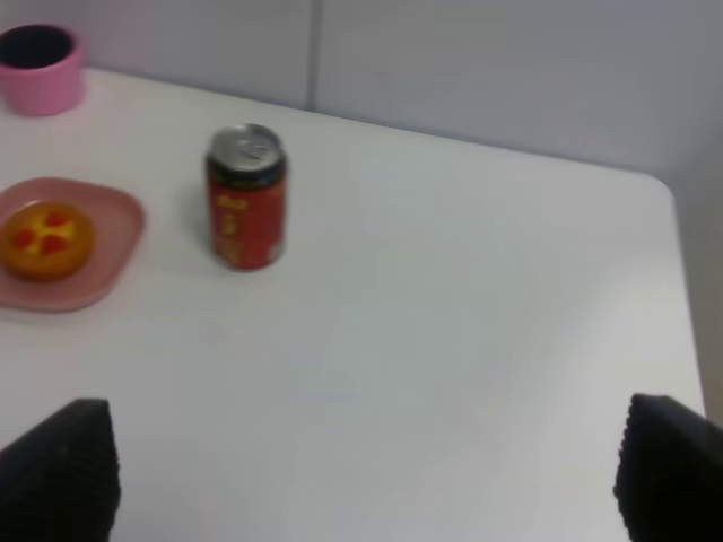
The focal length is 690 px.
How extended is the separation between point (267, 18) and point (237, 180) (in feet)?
0.804

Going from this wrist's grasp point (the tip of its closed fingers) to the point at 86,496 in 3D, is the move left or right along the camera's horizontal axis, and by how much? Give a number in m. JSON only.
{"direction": "left", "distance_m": 0.044}

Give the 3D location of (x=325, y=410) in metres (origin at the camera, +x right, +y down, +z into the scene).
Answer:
(-0.028, 0.103, 0.507)

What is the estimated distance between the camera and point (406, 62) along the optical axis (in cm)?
68.2

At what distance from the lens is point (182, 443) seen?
1.570ft

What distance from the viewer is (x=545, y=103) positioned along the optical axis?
2.258 feet

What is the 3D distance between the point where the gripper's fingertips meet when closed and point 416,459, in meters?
0.385

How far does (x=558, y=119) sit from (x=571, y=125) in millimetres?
15

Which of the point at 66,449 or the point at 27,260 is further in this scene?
the point at 27,260

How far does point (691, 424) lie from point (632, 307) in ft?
1.756

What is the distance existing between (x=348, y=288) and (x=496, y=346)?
0.132 metres

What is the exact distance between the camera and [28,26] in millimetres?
693

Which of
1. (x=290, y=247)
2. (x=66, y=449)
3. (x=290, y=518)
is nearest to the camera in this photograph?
(x=66, y=449)

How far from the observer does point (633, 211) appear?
0.693 metres

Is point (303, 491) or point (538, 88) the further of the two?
point (538, 88)

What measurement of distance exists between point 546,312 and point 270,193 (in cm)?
25.6

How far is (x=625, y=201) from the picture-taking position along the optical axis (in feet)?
2.300

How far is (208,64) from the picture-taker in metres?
0.726

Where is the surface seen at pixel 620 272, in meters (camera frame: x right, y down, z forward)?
(0.235, 0.001, 0.634)

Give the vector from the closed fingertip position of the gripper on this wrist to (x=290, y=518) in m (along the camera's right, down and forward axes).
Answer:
(-0.050, 0.132, 0.332)

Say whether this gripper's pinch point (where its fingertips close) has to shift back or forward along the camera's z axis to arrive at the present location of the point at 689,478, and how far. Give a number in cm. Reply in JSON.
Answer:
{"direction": "back", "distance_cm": 2.1}

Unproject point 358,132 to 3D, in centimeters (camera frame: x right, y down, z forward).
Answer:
(-0.6, -14.7, 73.0)

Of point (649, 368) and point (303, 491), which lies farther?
point (649, 368)

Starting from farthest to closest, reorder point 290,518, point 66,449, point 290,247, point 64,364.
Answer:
point 290,247 → point 64,364 → point 290,518 → point 66,449

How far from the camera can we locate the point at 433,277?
0.606m

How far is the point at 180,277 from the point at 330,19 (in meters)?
0.287

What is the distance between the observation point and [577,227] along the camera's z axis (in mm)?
668
